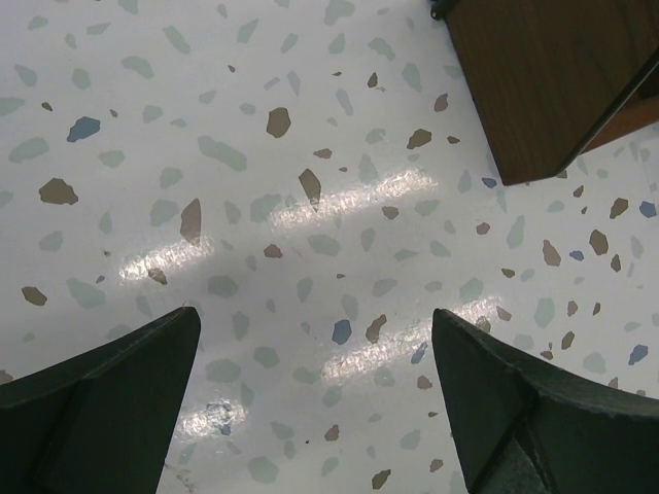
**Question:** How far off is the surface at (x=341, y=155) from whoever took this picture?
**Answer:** approximately 25.2 centimetres

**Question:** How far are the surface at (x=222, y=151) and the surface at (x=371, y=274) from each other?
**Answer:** approximately 11.7 centimetres

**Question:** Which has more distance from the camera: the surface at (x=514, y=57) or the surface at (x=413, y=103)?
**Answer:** the surface at (x=413, y=103)

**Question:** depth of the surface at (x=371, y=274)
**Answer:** approximately 25.5 centimetres

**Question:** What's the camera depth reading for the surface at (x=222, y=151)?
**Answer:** approximately 23.9 centimetres

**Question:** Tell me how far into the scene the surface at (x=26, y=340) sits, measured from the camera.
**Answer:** approximately 21.9 centimetres

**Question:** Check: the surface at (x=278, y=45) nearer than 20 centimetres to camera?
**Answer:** no

